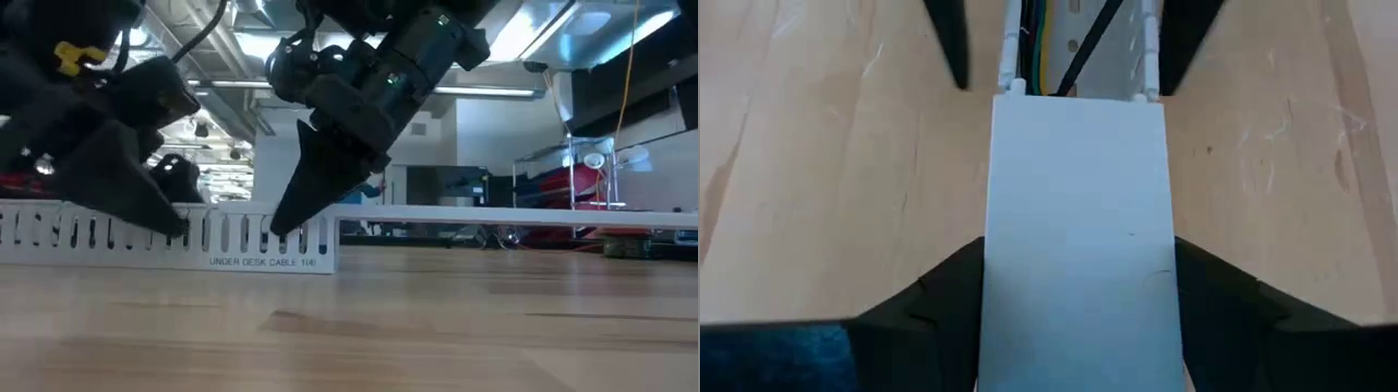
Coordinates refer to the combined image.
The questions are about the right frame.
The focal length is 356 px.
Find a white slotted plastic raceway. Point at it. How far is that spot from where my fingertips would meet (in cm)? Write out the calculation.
Where the fingertips would meet: pixel (1081, 258), depth: about 10.9 cm
White slotted plastic raceway: pixel (1080, 219), depth: about 9.0 cm
Ahead = object depth - fingertip depth = 9.0 - 10.9 = -1.9 cm
Right of the fingertips: about -0.2 cm
Down from the fingertips: about -1.3 cm
Distance = sqrt(ahead^2 + right^2 + down^2) = sqrt((-1.9)^2 + (-0.2)^2 + (-1.3)^2) = 2.3 cm
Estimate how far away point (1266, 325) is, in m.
0.064
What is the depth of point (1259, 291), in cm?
7.2
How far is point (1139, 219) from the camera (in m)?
0.091
